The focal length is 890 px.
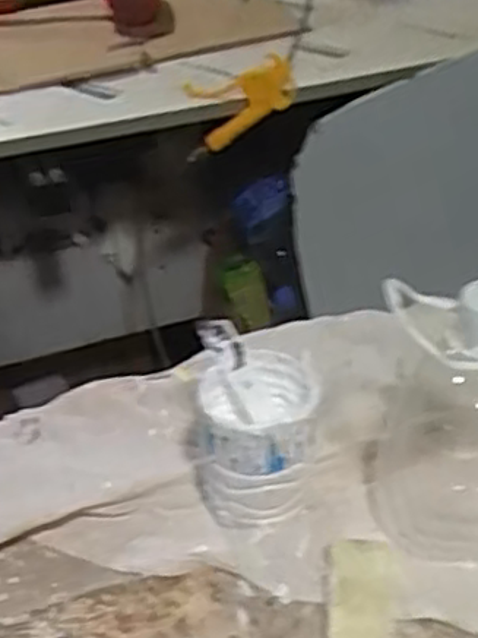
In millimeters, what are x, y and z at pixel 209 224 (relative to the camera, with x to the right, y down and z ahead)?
(-50, -159, 1530)

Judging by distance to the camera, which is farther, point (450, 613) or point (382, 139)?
point (382, 139)

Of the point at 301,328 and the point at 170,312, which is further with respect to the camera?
the point at 170,312

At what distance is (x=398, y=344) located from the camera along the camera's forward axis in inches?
23.83

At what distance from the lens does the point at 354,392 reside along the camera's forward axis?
0.594m

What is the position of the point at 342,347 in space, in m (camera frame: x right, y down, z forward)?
(0.072, 0.020, 0.613)

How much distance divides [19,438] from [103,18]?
88.7 centimetres

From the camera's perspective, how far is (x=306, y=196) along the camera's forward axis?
3.780ft

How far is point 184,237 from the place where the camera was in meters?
1.548

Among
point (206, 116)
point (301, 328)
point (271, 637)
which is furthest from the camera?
point (206, 116)

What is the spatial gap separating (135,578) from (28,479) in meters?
0.108

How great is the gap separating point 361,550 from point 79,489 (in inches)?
6.84

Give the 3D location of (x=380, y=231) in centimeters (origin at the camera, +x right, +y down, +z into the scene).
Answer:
(19.8, -12.0, 125.5)

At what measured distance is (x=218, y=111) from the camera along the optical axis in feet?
3.477

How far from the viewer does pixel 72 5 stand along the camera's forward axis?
1303mm

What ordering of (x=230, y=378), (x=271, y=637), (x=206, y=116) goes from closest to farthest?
(x=271, y=637), (x=230, y=378), (x=206, y=116)

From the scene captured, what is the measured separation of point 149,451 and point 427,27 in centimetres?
88.6

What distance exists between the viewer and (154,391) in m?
0.601

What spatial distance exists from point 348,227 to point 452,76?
24.3 cm

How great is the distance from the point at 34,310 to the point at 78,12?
513 mm

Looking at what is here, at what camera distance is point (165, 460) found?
54.6 cm

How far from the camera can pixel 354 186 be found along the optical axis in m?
1.170

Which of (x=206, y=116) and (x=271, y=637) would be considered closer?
(x=271, y=637)
